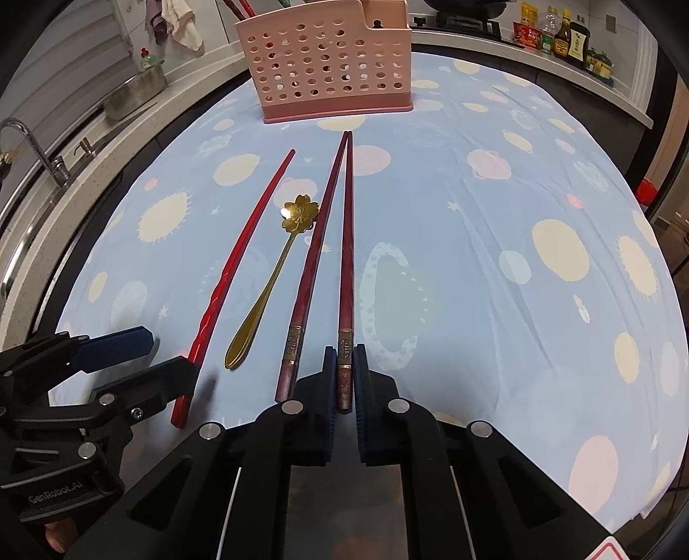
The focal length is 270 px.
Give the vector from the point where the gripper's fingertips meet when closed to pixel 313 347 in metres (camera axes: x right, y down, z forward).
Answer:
(-0.018, -0.008, 0.001)

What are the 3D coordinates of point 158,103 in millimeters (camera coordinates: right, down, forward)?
(-412, -408, 362)

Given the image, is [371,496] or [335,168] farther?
[335,168]

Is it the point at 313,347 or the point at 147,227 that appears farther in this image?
the point at 147,227

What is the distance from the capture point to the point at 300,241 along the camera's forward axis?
0.17 meters

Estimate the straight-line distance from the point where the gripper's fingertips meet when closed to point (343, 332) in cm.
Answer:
1.6

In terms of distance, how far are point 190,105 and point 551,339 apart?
0.64 meters

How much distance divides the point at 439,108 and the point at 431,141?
0.307ft

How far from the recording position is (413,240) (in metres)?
0.16

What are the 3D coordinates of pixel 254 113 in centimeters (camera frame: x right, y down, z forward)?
(-12.8, -24.6, 29.7)

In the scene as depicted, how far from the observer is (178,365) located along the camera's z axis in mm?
100

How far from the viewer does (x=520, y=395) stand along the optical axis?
0.10 m

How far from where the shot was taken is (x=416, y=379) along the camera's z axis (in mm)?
117

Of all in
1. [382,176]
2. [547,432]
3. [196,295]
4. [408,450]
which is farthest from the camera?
[382,176]

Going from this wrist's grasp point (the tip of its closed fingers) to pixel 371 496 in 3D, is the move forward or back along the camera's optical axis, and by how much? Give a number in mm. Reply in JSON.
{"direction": "back", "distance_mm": 38}

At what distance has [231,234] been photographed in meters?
0.18

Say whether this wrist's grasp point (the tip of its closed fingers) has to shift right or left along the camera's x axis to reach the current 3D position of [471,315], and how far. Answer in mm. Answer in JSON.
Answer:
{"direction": "right", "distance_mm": 64}

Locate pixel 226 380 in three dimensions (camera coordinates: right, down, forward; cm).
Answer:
(-6.4, 4.8, 12.6)

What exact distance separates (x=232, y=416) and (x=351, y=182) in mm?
174

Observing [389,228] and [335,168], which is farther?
[335,168]

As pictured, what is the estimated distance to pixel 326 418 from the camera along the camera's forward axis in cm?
7.7

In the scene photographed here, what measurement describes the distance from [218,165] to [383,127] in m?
0.17

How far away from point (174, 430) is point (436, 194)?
0.23 meters

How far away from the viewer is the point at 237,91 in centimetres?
39.6

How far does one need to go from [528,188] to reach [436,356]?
6.50 inches

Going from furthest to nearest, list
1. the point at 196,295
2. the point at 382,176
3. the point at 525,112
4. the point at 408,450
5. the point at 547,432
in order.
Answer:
the point at 525,112
the point at 382,176
the point at 196,295
the point at 547,432
the point at 408,450

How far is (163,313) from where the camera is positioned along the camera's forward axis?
0.503ft
